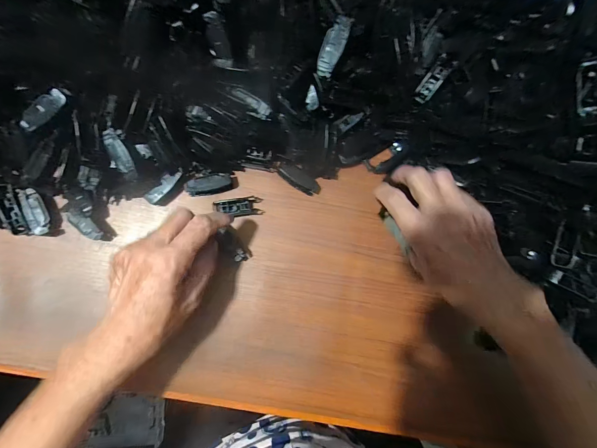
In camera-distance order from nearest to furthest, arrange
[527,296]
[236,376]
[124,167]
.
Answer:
1. [527,296]
2. [124,167]
3. [236,376]

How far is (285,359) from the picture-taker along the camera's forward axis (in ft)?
1.040

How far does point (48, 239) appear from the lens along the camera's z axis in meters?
0.302

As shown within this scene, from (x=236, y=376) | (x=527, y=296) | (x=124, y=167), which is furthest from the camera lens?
(x=236, y=376)

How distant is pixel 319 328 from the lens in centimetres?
32.4

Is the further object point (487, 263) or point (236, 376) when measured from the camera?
point (236, 376)

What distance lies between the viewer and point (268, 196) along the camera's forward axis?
1.086ft

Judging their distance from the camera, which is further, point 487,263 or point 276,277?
point 276,277

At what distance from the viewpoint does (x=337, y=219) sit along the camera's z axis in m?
0.329

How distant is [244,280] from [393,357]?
0.621 ft

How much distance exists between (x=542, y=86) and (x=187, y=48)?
1.080 feet

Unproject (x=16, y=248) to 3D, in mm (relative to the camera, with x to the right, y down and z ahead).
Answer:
(-291, 25, 298)

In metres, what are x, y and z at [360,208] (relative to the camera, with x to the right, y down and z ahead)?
(0.071, -0.017, 0.333)

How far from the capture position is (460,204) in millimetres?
252

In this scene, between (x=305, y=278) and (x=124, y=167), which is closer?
(x=124, y=167)

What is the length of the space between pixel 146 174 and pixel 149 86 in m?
0.083

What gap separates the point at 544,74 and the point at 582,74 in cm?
2.9

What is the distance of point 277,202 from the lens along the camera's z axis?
1.084ft

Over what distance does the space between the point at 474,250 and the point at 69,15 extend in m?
0.377

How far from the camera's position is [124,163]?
0.890ft

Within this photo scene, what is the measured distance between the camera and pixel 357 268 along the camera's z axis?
0.324 m

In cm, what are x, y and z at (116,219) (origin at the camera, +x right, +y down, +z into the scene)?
(-19.5, -0.5, 31.0)

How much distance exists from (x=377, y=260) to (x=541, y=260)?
0.572 feet
